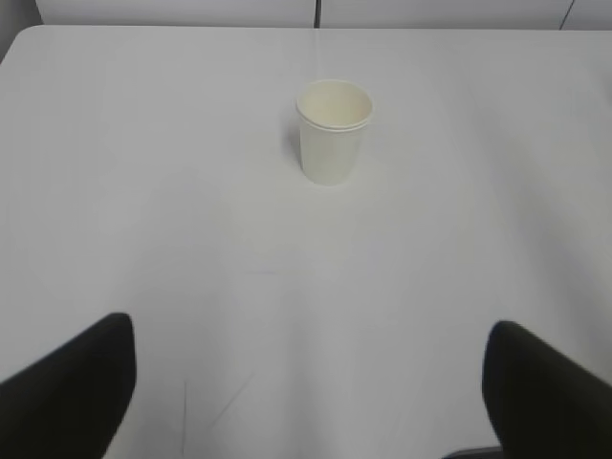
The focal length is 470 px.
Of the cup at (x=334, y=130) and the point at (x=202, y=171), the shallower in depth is the cup at (x=334, y=130).
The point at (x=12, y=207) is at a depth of 0.427 metres.
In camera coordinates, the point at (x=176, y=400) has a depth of 0.326 metres.
